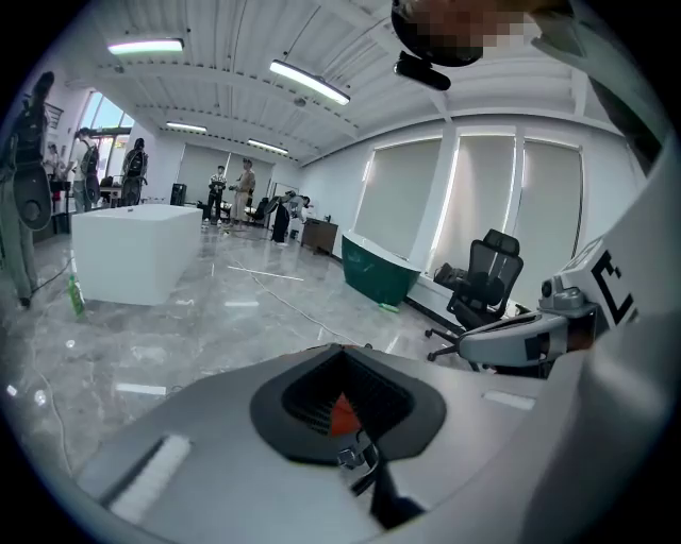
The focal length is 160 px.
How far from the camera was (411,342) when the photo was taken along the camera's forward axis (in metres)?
1.241

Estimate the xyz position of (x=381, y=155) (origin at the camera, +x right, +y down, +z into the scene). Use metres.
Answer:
(0.864, -2.282, 2.772)

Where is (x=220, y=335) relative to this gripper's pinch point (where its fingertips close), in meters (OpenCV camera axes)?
(-0.691, 0.334, 0.661)

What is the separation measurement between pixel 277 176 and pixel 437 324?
6007mm

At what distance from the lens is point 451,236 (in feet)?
6.135

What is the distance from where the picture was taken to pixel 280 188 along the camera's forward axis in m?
5.082

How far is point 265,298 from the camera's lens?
51.71 inches

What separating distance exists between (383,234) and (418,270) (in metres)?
1.213

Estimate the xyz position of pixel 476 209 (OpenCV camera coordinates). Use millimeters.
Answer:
(1734, -746, 1585)

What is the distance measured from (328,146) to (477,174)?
399.3 centimetres

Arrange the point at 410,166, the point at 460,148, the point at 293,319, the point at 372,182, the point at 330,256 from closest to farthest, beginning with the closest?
the point at 293,319 < the point at 460,148 < the point at 410,166 < the point at 372,182 < the point at 330,256

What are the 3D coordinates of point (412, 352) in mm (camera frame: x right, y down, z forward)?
(583, 660, 1116)

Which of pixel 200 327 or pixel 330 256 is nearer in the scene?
pixel 200 327

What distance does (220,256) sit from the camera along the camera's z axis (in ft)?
6.188

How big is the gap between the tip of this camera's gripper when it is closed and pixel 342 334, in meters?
1.110

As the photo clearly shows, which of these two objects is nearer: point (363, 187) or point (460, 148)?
point (460, 148)

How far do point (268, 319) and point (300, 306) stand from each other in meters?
0.331

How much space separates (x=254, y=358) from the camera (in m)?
0.718

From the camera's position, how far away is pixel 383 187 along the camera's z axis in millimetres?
2759

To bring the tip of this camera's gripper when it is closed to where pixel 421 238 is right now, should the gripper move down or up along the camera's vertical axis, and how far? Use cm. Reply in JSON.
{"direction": "up", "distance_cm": 48.1}

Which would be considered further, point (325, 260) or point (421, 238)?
point (325, 260)

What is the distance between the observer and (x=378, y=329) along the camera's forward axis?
1.320m

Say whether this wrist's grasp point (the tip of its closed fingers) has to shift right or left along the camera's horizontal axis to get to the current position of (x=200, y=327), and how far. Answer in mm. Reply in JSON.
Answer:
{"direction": "left", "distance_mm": 835}

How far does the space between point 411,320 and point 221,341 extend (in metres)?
1.739

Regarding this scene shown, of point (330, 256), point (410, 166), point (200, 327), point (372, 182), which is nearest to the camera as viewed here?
point (200, 327)

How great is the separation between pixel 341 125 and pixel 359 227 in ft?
7.212

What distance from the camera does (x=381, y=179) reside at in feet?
9.179
